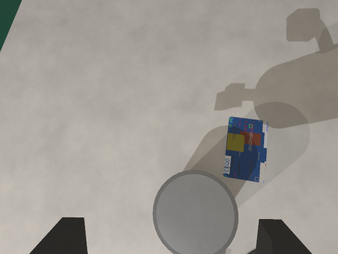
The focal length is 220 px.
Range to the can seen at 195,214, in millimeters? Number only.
185
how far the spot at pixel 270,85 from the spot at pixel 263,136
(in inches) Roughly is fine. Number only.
3
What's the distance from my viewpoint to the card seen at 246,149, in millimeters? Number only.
300
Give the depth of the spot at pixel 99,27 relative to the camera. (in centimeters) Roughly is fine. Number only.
39
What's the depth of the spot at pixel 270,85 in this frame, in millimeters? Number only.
321
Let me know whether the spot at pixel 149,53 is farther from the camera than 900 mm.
no
